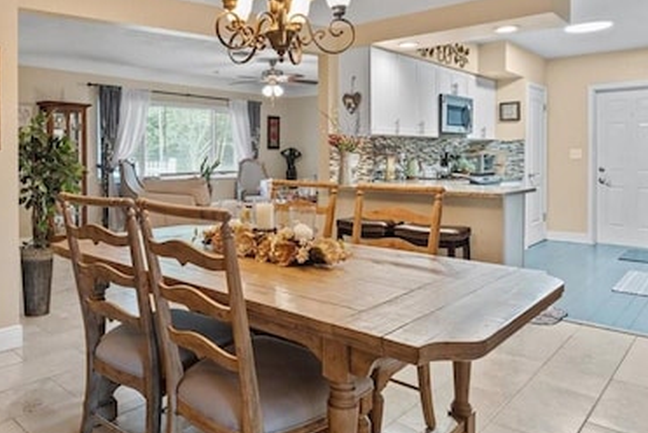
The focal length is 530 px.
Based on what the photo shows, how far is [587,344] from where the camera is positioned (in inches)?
145

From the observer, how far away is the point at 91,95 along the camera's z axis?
23.4 feet

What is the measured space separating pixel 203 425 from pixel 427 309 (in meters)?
0.74

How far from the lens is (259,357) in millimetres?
1807

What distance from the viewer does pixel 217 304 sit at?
4.89 feet

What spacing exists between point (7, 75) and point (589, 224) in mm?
6961

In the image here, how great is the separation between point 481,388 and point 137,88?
664cm

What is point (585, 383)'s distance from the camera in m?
3.10

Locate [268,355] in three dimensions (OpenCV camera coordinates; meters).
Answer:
(-0.20, 0.46, 1.82)

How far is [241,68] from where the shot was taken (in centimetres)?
789

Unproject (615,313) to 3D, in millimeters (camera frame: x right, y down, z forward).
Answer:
(2085, 679, 4410)

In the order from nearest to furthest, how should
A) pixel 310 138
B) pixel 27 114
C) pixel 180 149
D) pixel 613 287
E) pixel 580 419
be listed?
pixel 580 419, pixel 613 287, pixel 27 114, pixel 180 149, pixel 310 138

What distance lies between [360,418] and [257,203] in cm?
93

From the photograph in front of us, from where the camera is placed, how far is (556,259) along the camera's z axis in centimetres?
638

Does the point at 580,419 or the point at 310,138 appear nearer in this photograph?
the point at 580,419

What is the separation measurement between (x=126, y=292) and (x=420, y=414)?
8.27ft

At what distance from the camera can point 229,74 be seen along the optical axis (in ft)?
27.0

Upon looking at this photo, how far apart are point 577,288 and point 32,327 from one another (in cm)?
446

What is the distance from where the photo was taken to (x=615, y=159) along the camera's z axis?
728cm

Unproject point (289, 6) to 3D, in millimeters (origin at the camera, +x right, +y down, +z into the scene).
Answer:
(-151, -894, 2162)

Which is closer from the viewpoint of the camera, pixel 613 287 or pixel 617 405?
pixel 617 405

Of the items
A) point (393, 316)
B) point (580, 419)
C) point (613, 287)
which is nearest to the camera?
point (393, 316)

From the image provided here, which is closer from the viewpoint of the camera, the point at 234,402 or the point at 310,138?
the point at 234,402
